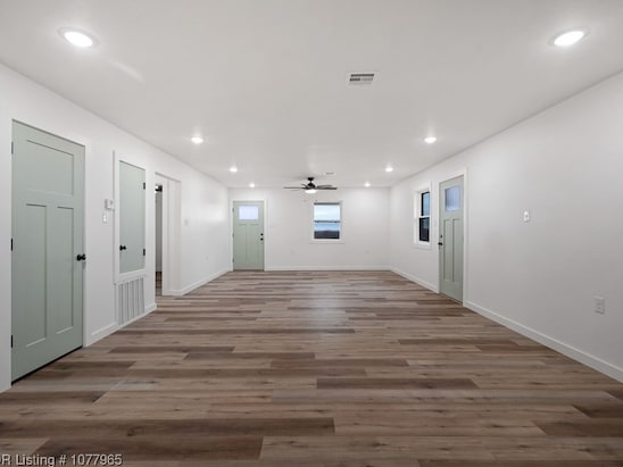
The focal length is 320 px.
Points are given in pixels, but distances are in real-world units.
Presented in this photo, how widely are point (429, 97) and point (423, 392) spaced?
102 inches

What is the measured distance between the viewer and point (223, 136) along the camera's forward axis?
14.3 feet

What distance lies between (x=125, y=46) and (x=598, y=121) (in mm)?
3887

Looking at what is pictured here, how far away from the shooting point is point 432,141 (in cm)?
467

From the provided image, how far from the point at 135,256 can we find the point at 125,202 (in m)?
0.75

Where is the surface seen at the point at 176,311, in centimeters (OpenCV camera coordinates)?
(-206, 119, 487)

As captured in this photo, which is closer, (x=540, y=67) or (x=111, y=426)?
(x=111, y=426)

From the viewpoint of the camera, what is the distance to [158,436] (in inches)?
76.7

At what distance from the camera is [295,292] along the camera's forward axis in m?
6.35

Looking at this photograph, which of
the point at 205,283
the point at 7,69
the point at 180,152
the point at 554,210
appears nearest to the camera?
the point at 7,69

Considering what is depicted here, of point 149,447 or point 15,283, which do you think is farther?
point 15,283

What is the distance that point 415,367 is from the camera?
2.92 m

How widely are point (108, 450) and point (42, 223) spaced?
2.10 meters

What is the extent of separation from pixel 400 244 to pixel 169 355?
682cm

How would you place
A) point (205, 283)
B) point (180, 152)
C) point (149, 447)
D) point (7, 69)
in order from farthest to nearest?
point (205, 283)
point (180, 152)
point (7, 69)
point (149, 447)

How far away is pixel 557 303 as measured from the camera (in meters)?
3.31

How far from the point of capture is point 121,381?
2645 mm

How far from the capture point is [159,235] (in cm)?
995

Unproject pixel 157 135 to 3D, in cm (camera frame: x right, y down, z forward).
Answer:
(-208, -132, 430)

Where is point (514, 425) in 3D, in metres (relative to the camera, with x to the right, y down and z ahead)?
(1.30, 1.23, 2.07)

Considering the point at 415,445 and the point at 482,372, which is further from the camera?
the point at 482,372

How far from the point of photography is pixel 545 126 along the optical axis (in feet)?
11.4

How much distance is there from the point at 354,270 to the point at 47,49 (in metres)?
8.29
